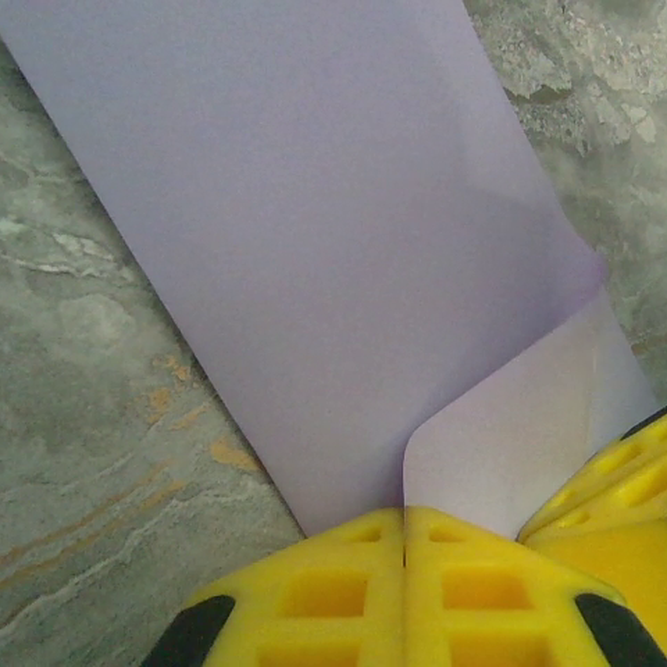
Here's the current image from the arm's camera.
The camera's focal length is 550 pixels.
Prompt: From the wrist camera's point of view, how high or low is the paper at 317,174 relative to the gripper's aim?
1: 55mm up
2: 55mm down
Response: 1

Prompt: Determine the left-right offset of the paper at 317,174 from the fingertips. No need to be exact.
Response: 16mm to the left

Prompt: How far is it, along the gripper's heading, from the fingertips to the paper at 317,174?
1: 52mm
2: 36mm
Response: 2

